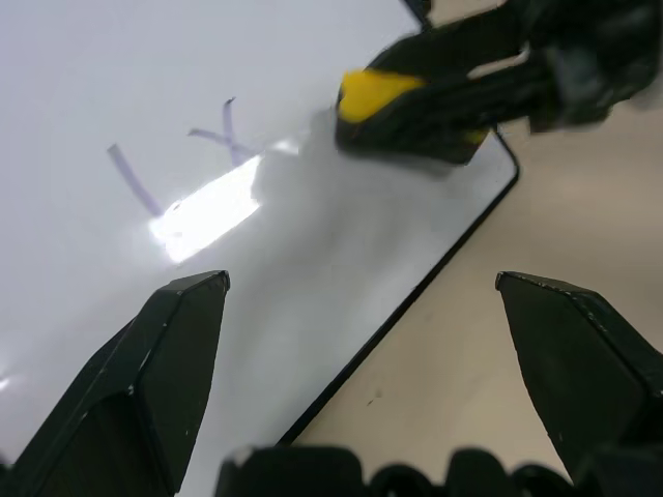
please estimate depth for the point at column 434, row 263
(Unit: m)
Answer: ~0.213 meters
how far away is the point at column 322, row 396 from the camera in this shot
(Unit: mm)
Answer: ~172 millimeters
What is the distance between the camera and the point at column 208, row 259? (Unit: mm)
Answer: ~162 millimeters
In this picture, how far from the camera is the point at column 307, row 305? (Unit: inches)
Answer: ~6.9 inches
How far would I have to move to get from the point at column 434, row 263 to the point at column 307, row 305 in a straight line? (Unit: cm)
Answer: ~7.6 centimeters
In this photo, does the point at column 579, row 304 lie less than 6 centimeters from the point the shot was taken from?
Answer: no
